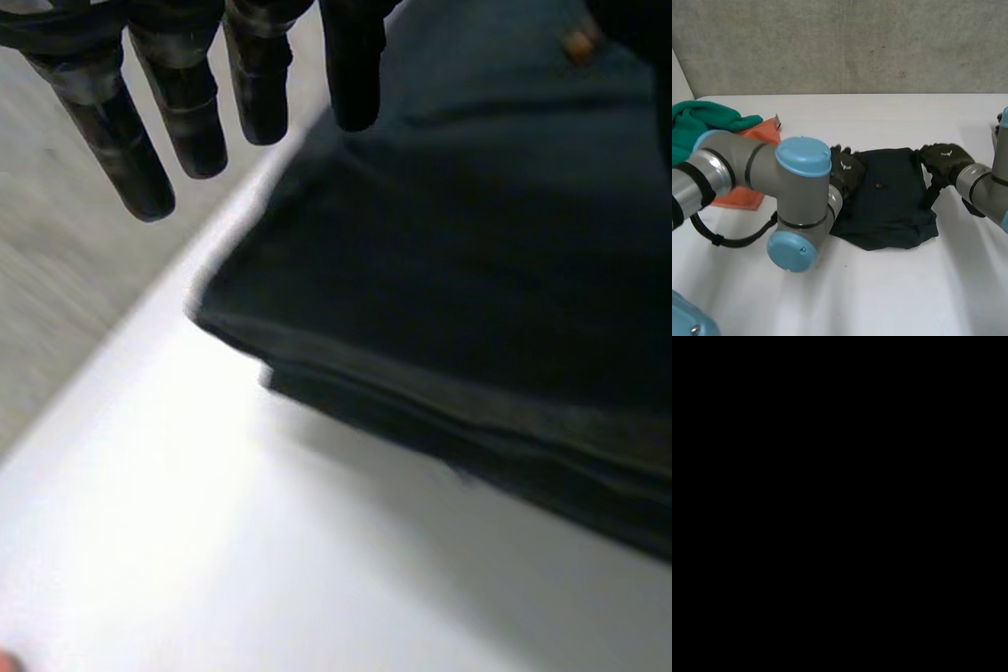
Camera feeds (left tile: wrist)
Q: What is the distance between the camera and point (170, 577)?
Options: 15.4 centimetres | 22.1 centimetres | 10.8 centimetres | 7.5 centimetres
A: 22.1 centimetres
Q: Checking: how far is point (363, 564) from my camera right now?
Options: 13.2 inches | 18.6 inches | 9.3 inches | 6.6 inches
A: 6.6 inches
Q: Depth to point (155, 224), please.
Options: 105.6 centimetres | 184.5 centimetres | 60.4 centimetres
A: 60.4 centimetres
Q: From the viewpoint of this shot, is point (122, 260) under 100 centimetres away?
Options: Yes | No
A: Yes
